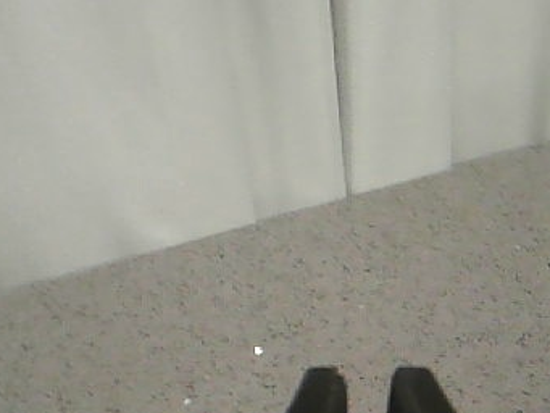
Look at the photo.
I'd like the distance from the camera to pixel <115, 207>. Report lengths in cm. 53.1 centimetres from the camera.
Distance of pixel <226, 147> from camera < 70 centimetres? Yes.
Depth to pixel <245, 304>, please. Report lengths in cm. Its depth is about 50.8 centimetres.
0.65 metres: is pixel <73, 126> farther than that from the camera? No.
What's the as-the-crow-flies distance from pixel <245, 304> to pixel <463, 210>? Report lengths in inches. Around 7.1 inches.
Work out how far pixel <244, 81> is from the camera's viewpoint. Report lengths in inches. That's 20.1 inches.
